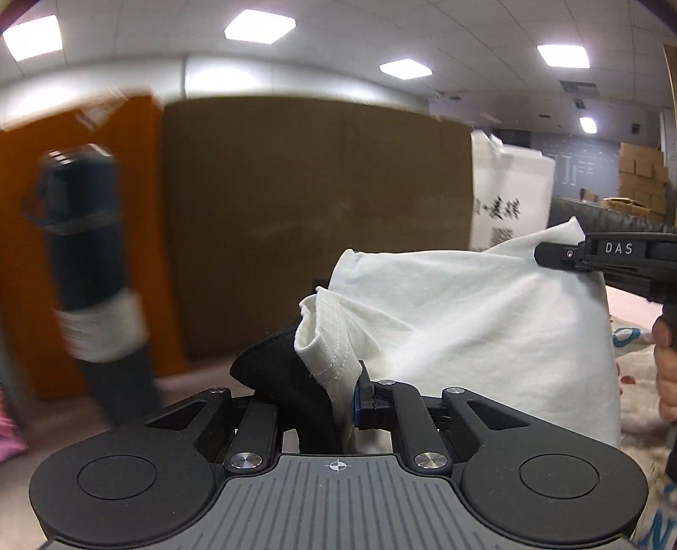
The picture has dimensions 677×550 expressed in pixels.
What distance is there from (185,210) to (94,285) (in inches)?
4.96

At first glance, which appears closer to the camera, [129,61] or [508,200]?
[508,200]

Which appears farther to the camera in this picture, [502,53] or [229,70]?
[229,70]

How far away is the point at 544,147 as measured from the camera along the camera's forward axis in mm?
4801

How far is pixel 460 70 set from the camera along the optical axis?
3.377 meters

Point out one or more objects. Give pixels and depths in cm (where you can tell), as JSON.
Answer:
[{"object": "pale band", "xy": [104, 328]}, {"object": "large brown cardboard box", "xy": [317, 220], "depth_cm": 34.0}, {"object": "white garment", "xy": [487, 322]}, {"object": "orange box", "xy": [144, 190], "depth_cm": 23.8}]

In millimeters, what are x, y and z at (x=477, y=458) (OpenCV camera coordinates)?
(30, 36, 57)

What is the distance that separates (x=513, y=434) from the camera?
63mm

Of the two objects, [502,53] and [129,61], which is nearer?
[129,61]

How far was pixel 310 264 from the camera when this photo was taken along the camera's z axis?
35.3 centimetres

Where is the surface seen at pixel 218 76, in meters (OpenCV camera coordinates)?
(-1.473, -2.587, 2.954)

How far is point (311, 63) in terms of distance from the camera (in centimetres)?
351.2

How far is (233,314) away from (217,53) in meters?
4.038

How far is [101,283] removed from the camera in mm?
174

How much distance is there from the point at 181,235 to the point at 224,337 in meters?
0.123

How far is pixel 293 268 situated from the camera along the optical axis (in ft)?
1.132

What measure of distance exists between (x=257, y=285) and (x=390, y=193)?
0.632ft

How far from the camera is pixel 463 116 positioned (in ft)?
16.662
